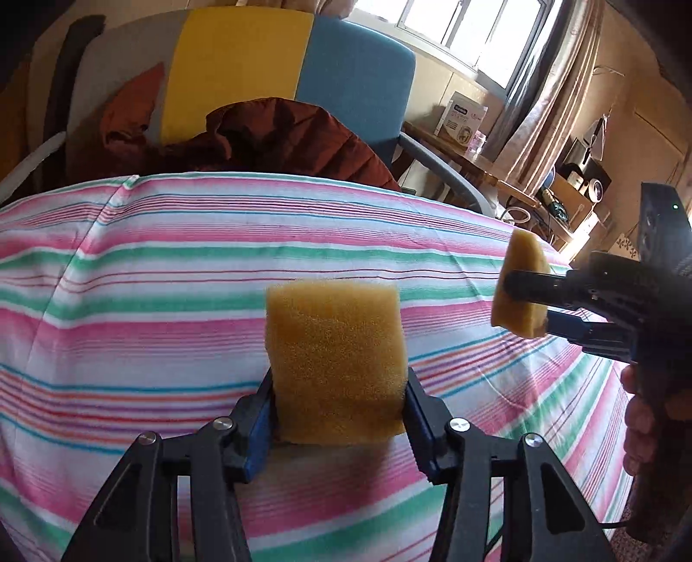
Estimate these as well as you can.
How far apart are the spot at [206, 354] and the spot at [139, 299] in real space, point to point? 5.7 centimeters
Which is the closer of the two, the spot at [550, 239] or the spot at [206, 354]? the spot at [206, 354]
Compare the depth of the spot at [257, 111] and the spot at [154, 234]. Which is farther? the spot at [257, 111]
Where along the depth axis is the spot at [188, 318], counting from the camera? 12.8 centimeters
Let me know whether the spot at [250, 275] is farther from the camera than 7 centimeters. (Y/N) Y
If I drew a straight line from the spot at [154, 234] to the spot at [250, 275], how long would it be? 8.7 centimeters
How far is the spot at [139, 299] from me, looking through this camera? 12.3 centimeters
